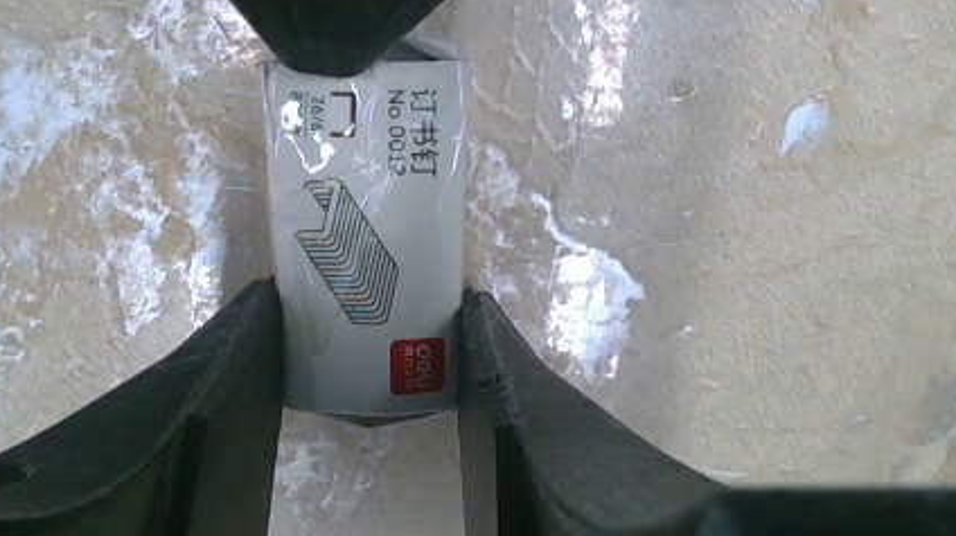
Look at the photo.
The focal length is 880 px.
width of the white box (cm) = 2.8
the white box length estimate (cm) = 5.2
